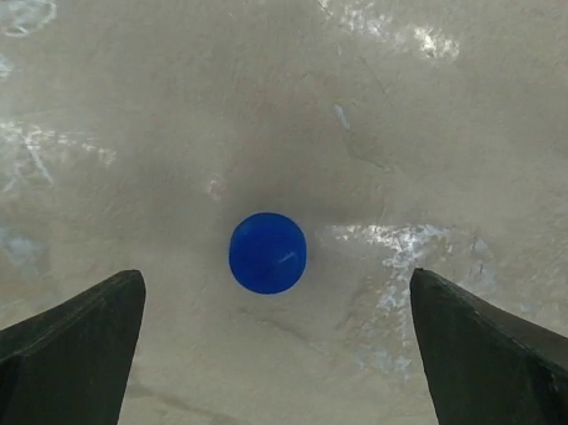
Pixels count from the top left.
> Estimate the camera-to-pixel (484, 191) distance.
around 0.188 m
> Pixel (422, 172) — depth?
around 0.185 m
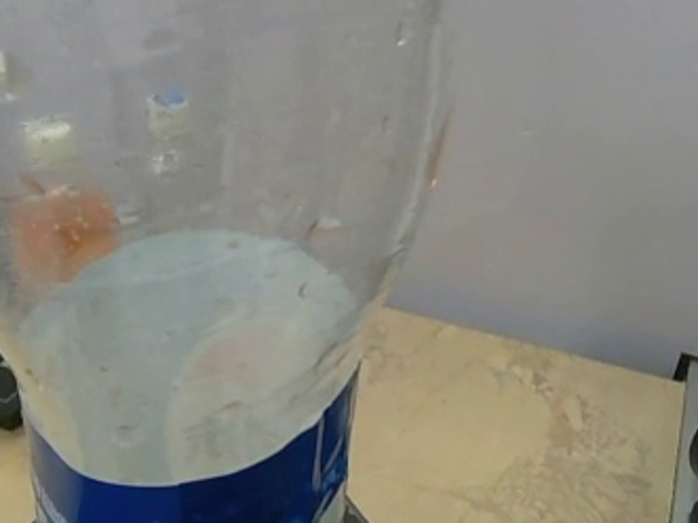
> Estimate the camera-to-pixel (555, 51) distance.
around 0.653 m
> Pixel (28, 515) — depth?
around 0.478 m
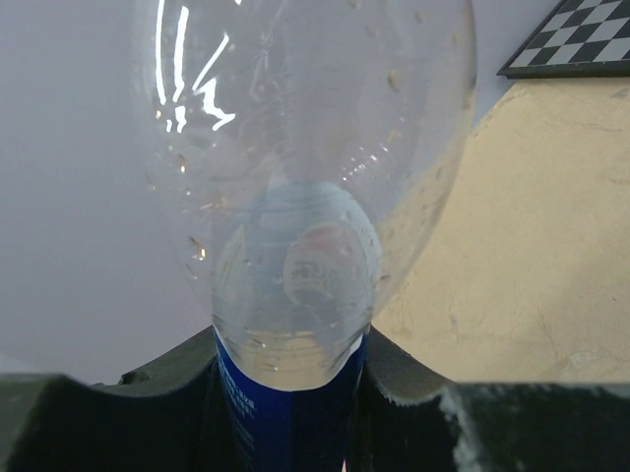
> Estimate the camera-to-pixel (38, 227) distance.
around 0.528 m
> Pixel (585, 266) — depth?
around 0.365 m
